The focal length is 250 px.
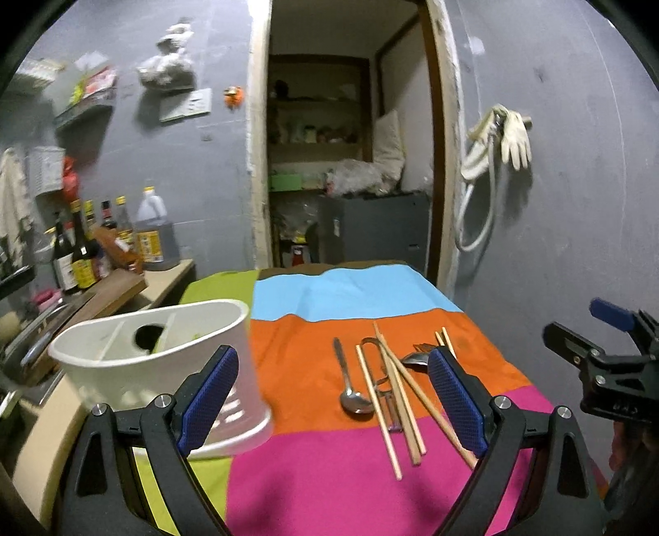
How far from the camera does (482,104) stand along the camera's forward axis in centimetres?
69.1

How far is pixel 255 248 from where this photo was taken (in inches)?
30.49

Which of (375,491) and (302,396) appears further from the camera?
(302,396)

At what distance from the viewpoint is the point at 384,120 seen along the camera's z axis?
1489 millimetres

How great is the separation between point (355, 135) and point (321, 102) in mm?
402

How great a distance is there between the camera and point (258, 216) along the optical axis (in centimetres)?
74.3

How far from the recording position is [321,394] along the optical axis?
9.94 inches

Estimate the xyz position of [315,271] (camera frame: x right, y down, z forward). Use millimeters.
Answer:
(-34, -16, 557)

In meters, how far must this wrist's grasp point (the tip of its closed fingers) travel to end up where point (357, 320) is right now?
0.257

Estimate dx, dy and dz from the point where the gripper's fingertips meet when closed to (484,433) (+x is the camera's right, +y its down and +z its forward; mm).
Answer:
(47, 13, -74)

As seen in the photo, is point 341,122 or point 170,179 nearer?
point 170,179

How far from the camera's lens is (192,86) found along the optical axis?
1.707ft

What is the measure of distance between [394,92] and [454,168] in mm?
1053

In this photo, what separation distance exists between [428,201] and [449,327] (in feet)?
3.548

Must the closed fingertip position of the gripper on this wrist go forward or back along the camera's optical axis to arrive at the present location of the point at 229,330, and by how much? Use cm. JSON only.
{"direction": "forward", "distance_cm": 2.2}

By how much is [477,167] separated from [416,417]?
0.804 m

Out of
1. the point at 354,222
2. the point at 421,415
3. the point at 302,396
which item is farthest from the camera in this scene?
the point at 354,222

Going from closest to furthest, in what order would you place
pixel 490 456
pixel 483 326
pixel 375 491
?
pixel 490 456
pixel 375 491
pixel 483 326

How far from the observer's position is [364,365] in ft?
0.950

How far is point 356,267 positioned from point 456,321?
10.40 inches

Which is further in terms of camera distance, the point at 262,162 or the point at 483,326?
the point at 483,326

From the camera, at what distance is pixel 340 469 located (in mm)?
168

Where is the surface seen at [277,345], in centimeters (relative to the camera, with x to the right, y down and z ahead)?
(-7.0, 8.8, 31.9)

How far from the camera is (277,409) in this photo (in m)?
0.232

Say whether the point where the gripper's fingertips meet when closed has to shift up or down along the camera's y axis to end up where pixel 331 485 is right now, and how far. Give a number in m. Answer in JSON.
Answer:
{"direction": "down", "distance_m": 0.132}

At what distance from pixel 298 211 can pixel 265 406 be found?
1.881m

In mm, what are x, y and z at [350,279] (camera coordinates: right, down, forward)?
(38, 3, 494)
